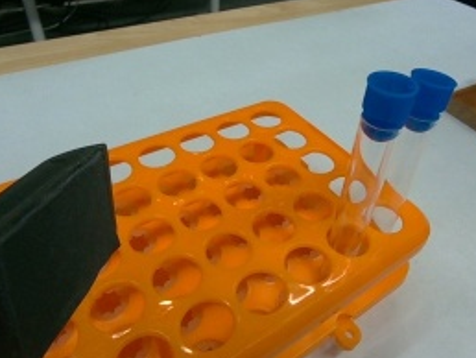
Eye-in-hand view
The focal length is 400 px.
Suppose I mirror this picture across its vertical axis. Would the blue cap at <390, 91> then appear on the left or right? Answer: Left
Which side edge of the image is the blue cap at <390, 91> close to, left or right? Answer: Right
